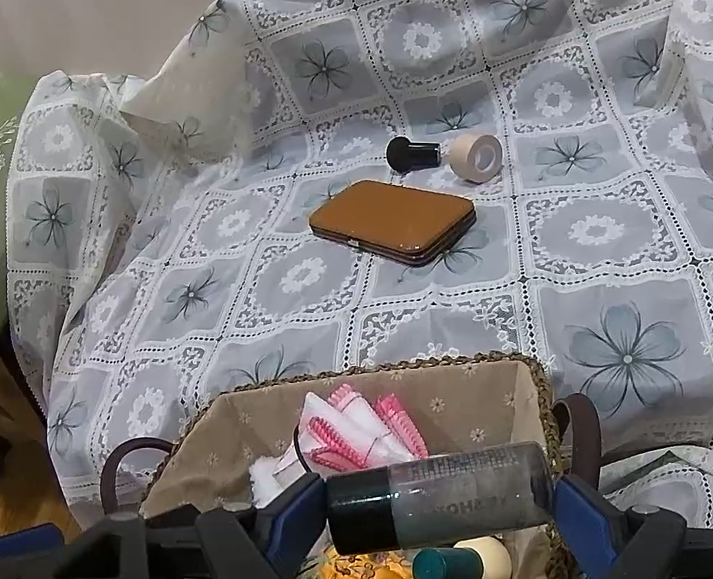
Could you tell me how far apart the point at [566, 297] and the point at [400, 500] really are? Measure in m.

0.24 m

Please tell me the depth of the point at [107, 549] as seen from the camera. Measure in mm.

76 mm

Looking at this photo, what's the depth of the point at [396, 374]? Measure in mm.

318 mm

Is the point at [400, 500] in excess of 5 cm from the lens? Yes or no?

Yes

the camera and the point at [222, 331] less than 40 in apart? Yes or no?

Yes

